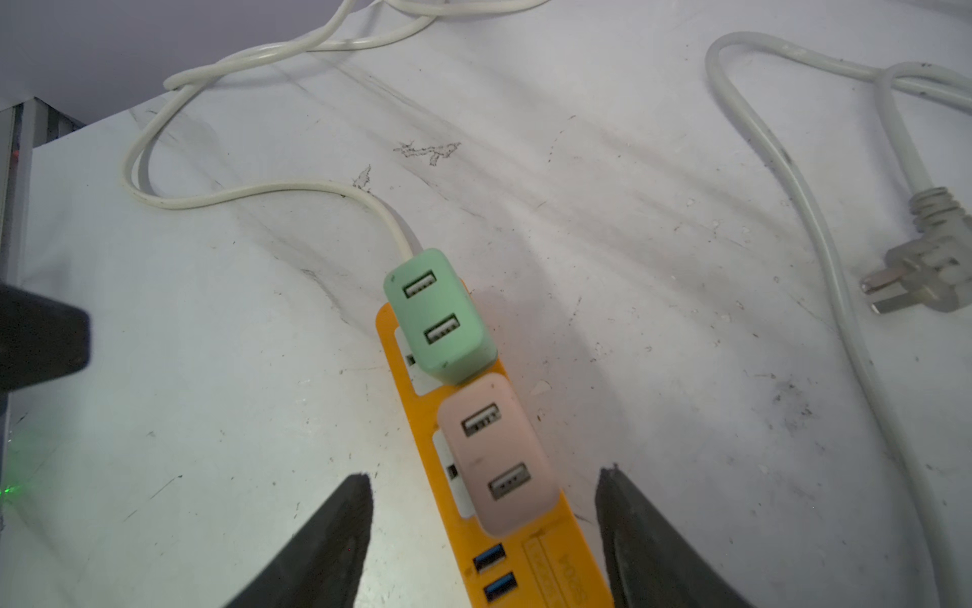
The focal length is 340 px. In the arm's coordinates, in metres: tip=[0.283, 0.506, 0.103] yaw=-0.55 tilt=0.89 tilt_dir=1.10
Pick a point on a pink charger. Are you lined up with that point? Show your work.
Pink charger: at (497, 459)
Going straight down, the gripper lands at: (478, 486)
Error right in the image ≈ 0.006 m
Error up in the image ≈ 0.007 m
Image right, in the arm's axes = (cos(yaw), sin(yaw)) = (cos(-0.55), sin(-0.55)) = (0.853, -0.523)
Image up, in the arm's axes = (-sin(yaw), cos(yaw)) = (0.523, 0.853)
Move = error right × image right + error up × image up = 0.006 × (0.853, -0.523) + 0.007 × (0.523, 0.853) = (0.009, 0.003) m
Goal = tip + move = (0.283, 0.506) + (0.009, 0.003) = (0.292, 0.509) m
Distance to move = √(0.009² + 0.003²) = 0.009 m
Lined up (within 0.02 m)? 0.009 < 0.02, so yes
